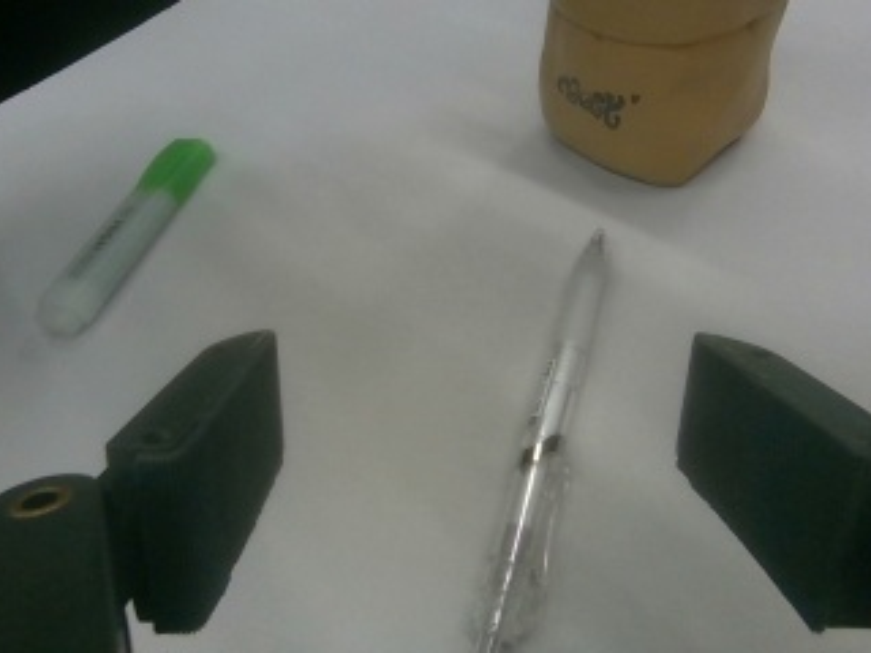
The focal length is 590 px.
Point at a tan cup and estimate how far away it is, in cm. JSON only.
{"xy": [654, 63], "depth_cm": 19.0}
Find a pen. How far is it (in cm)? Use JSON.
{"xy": [72, 303], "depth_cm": 24.9}
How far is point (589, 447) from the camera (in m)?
0.172
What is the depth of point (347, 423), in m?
0.196
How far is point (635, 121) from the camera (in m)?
0.209
